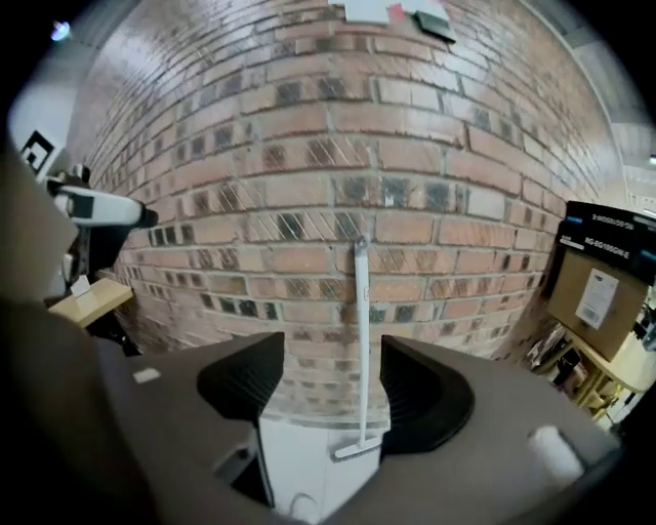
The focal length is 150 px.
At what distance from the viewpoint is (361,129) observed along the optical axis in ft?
0.662

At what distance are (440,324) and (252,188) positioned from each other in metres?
0.503

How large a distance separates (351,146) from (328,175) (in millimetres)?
61

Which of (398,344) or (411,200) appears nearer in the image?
(398,344)

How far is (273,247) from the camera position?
27.9 centimetres

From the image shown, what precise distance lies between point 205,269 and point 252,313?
0.155 metres

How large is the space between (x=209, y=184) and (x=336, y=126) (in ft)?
0.856

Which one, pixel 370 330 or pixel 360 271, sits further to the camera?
pixel 370 330

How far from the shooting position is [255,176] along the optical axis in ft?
0.779

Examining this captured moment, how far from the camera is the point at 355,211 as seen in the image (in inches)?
9.83

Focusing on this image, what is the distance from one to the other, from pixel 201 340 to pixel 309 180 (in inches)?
23.62

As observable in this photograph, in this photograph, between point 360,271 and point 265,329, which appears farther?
point 265,329

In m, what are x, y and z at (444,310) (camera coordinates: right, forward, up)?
(0.264, 0.304, -0.114)

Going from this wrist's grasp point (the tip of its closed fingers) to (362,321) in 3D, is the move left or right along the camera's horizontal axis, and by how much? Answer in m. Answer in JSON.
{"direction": "right", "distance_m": 0.067}

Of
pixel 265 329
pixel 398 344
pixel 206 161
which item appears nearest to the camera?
pixel 398 344

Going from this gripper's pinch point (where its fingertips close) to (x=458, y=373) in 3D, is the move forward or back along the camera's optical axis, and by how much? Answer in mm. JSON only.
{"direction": "back", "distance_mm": 69}

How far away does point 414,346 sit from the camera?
67 millimetres

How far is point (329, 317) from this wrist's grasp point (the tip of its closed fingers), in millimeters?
228

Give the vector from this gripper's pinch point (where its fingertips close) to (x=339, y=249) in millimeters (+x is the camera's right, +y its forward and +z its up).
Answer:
(23, 167, 73)

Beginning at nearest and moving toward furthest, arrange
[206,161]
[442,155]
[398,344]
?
1. [398,344]
2. [442,155]
3. [206,161]

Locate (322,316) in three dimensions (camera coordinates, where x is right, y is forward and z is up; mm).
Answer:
(-18, 324, -120)

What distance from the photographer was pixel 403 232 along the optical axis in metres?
0.255

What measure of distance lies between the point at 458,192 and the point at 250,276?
438 millimetres

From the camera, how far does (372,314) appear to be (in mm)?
315

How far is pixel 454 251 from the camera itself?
0.258 meters

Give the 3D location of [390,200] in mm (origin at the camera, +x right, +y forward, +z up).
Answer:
(98, 239, 101)

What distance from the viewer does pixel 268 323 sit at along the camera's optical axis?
0.343 m
